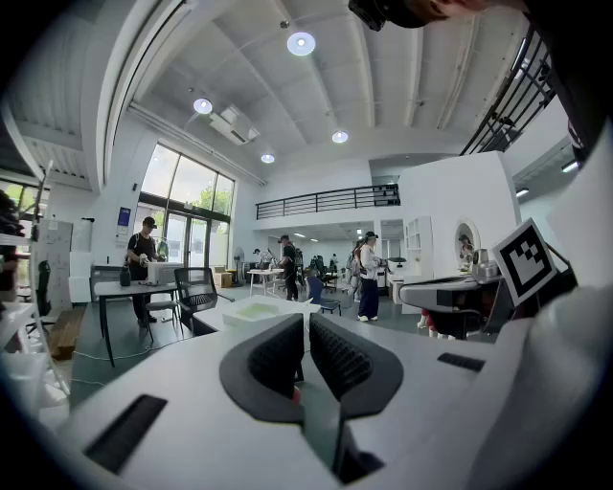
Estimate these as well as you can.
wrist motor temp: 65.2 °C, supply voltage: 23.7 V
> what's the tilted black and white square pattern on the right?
It's a fiducial marker tag.
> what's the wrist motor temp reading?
The wrist motor is reading 65.2 °C.
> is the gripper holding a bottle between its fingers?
No, there's no bottle between the fingers.
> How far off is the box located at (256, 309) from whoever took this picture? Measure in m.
1.07
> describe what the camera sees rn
A fisheye view past black gripper fingers into a bright, high-ceilinged workspace with tables, chairs, several people standing around and a railed upper level.
